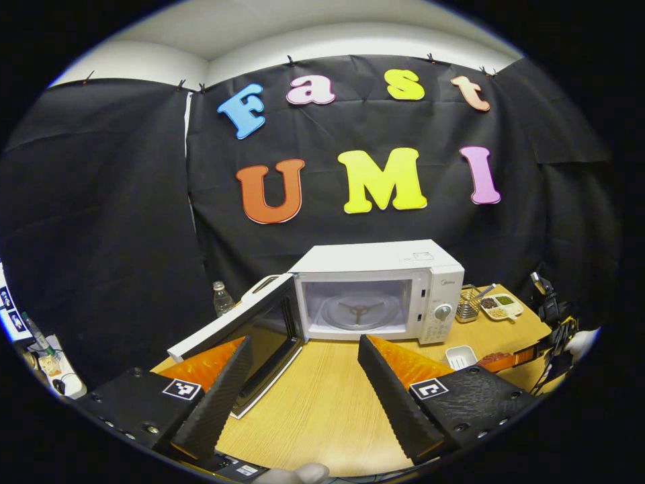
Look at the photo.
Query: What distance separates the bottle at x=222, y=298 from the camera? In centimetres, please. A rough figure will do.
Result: 50
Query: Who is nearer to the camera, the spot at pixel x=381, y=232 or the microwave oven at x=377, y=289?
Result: microwave oven at x=377, y=289
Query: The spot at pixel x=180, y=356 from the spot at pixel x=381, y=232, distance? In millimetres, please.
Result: 800
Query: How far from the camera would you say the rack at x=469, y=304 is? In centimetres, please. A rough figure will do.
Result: 49
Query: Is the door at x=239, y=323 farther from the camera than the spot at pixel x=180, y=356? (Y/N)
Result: Y
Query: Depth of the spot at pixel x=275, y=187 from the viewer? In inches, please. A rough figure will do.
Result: 33
